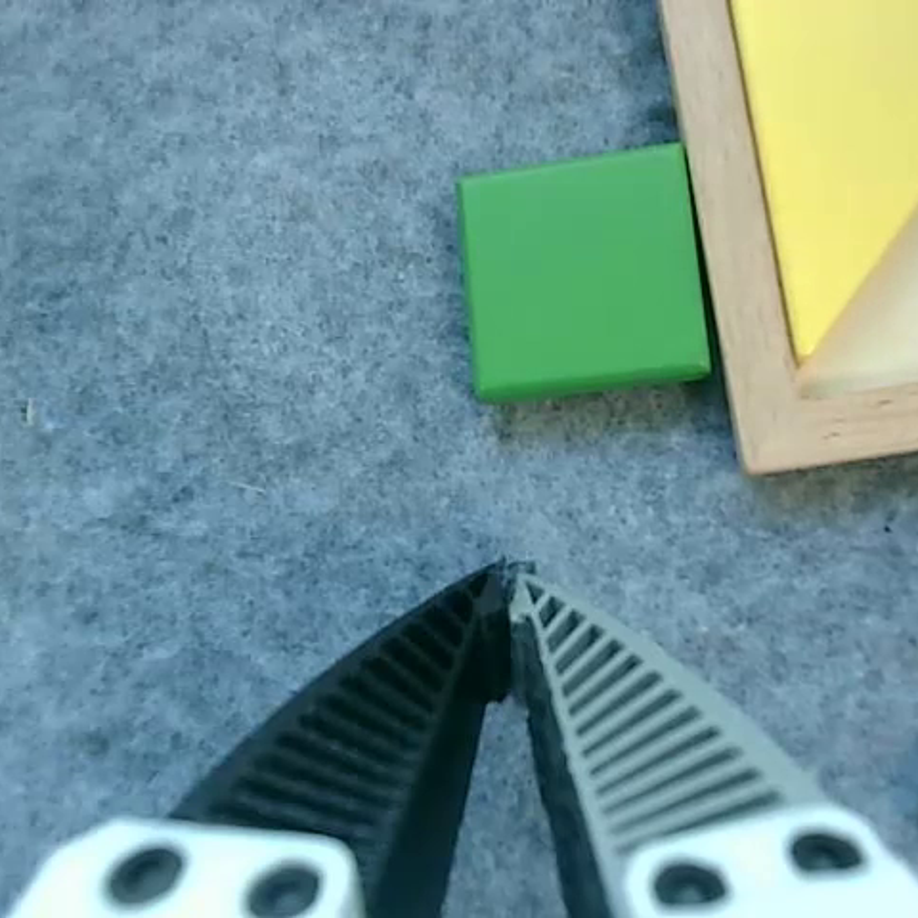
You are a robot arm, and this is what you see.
If the gripper were directly over the yellow triangle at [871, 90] but should be over the green square, which way should it shift to correct the error, right or left? Answer: left
Seen from the camera, in which direction would pushing the green square sideways never bring it nearer to the yellow triangle: left or right? Answer: left
If you crop this photo a little at a time from the bottom edge, which of the green square or the yellow triangle gets cut off first? Answer: the green square
